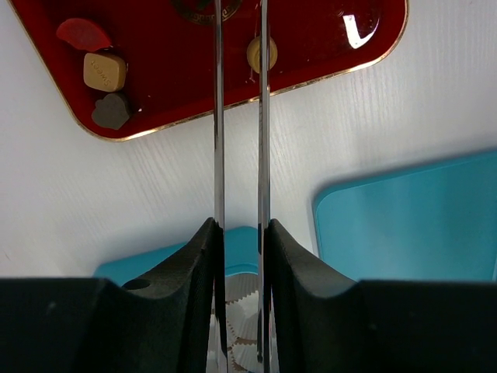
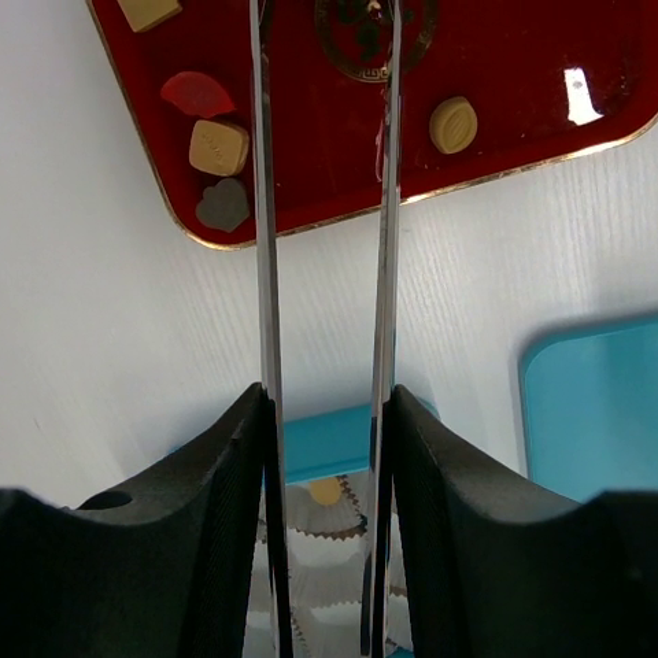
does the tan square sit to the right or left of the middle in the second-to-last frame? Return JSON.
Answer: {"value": "left"}
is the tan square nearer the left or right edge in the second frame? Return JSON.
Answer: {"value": "left"}
